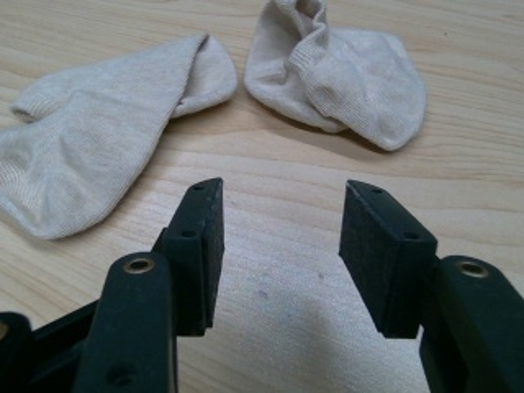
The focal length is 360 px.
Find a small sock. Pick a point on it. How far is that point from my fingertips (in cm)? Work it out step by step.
Where the fingertips would meet: at (283, 217), depth ≈ 11.2 cm
Small sock: at (333, 76), depth ≈ 15.8 cm
Ahead = object depth - fingertip depth = 15.8 - 11.2 = 4.6 cm
Right of the fingertips ≈ 2.6 cm
Down from the fingertips ≈ -6.0 cm
Straight-line distance = sqrt(ahead^2 + right^2 + down^2) = sqrt(4.6^2 + 2.6^2 + (-6.0)^2) = 8.0 cm
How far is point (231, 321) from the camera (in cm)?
12.2
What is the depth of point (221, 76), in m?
0.184
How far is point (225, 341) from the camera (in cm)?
11.8
